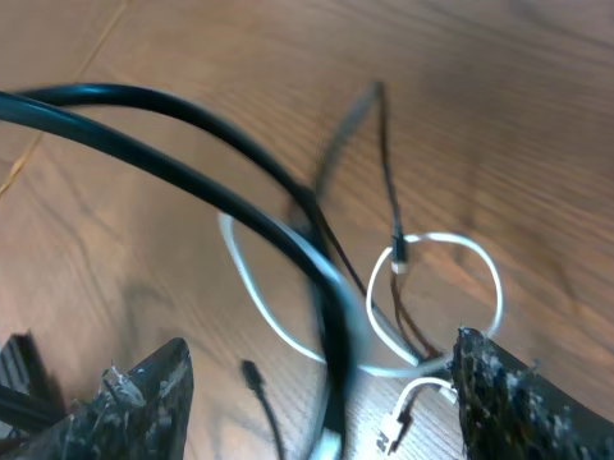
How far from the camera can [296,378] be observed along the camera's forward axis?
13.89 inches

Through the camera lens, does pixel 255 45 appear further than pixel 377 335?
Yes

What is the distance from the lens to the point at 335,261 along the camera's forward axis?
1.211ft

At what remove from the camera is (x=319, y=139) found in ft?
1.397

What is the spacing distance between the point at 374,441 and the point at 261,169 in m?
0.285

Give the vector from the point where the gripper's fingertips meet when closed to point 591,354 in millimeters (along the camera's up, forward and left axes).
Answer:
(-42, 156, -174)

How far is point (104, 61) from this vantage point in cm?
76.5

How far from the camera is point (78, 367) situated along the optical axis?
51.6cm

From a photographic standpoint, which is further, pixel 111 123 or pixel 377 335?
pixel 111 123

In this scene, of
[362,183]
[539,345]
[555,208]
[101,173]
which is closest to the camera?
[539,345]

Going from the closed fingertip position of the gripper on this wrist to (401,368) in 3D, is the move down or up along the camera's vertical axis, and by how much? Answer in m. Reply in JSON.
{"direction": "down", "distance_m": 0.069}

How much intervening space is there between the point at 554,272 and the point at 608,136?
0.105 metres

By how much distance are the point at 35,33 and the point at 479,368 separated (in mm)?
913

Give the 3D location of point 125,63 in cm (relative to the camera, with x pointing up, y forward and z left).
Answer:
(29.0, 71.8, 31.4)

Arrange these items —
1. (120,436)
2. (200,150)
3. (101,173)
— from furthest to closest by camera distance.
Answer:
1. (101,173)
2. (200,150)
3. (120,436)

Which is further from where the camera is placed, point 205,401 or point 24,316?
point 24,316

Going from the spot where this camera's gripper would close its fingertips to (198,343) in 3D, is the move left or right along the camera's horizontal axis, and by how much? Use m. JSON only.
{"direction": "left", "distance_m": 0.111}

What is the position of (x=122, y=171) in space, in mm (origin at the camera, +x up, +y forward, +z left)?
(85, 607, 270)

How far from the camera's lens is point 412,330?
0.314 metres

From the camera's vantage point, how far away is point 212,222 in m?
0.470

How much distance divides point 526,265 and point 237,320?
0.259 metres

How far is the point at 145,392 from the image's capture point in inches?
2.87

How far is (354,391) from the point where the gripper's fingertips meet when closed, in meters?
0.249

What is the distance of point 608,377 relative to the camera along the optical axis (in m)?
0.244

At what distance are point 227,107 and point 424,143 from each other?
273 millimetres

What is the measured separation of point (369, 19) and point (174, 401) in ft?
1.497

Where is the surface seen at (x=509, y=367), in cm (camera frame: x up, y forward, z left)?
(-2.5, 7.6, -3.7)
